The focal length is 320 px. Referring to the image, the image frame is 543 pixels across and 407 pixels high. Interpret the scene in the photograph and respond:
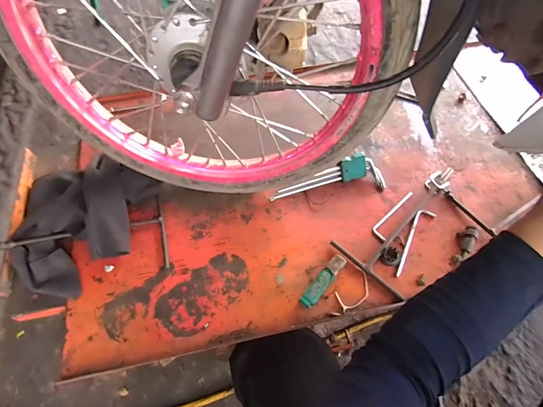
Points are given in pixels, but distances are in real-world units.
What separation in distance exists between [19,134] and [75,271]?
101.1cm

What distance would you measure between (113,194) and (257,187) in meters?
0.253

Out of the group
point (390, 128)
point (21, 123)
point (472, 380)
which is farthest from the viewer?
point (21, 123)

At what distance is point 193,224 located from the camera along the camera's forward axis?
1.961ft

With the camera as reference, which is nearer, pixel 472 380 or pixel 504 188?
pixel 504 188

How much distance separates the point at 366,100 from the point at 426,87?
0.077m

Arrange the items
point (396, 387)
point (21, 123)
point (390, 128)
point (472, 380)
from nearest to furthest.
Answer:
point (396, 387) → point (390, 128) → point (472, 380) → point (21, 123)

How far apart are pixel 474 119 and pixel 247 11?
2.112ft

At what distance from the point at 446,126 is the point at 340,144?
38.0cm

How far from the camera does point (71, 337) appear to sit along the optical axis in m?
0.501

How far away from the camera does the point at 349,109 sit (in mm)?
458

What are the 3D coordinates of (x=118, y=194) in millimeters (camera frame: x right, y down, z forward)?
(-269, -16, 565)

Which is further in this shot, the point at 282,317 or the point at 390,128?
the point at 390,128

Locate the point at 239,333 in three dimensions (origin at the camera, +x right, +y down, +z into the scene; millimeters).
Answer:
(-51, 206, 504)

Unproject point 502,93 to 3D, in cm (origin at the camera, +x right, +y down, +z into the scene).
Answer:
(54.8, -26.1, 77.4)

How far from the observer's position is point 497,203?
623 mm

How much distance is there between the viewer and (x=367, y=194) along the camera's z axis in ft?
2.083

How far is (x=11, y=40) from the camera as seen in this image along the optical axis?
40.4cm

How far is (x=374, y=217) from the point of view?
0.604 m

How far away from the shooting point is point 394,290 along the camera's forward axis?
533 millimetres

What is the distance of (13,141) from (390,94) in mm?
1392

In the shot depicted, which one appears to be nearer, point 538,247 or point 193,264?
point 538,247

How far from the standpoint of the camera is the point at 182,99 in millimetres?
371
